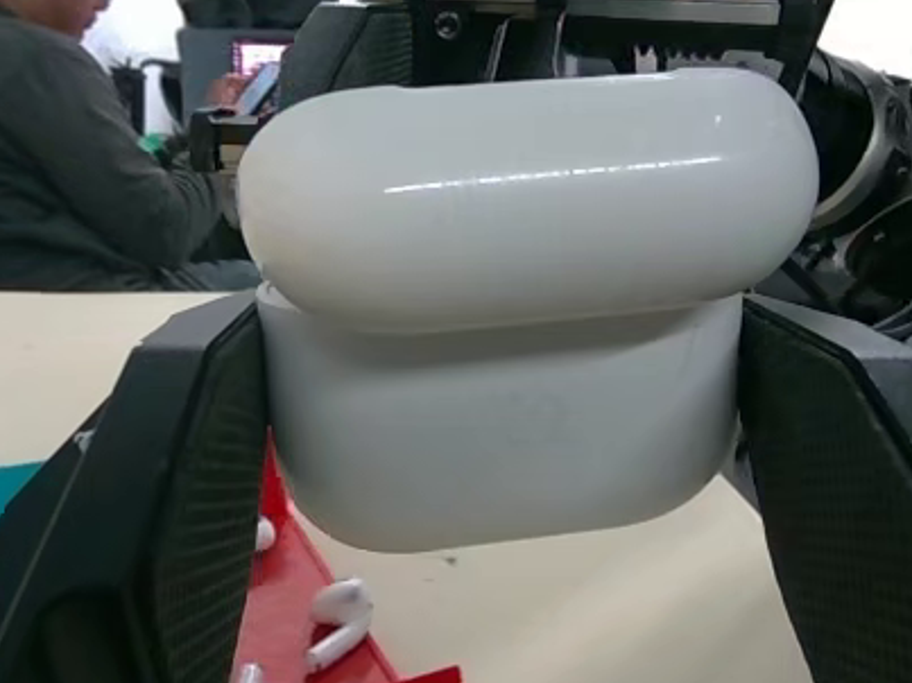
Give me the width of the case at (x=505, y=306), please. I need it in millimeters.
49 mm or so.

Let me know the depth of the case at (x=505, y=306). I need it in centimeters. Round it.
It's roughly 8 cm from the lens.

